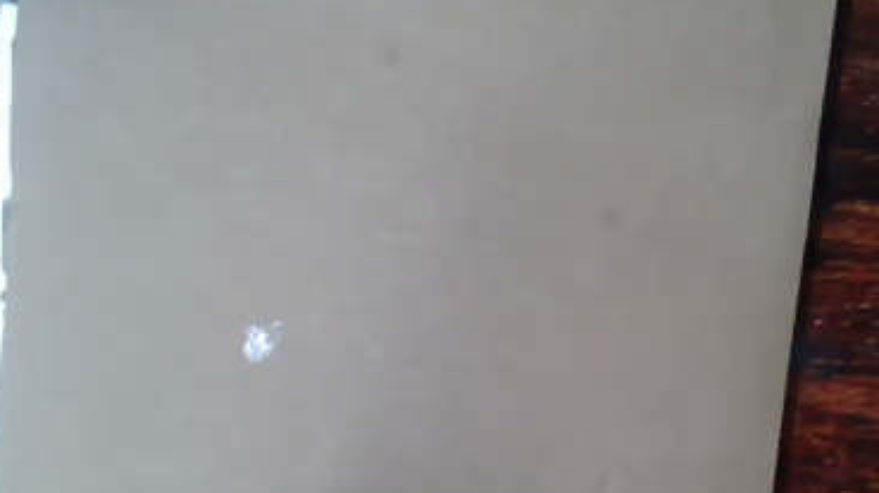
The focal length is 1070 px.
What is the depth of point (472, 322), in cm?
37.6
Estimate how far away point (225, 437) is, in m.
0.39
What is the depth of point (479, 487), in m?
0.38
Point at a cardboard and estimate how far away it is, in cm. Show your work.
Location: (408, 217)
Opposite edges: (0, 400), (778, 436)
Apparent span = √((778 − 0)² + (436 − 400)²) = 779 px
True span ≈ 28.9 cm
Distance from the camera = focal length × true span ÷ apparent span = 1070 × 28.9 ÷ 779 = 39.7 cm
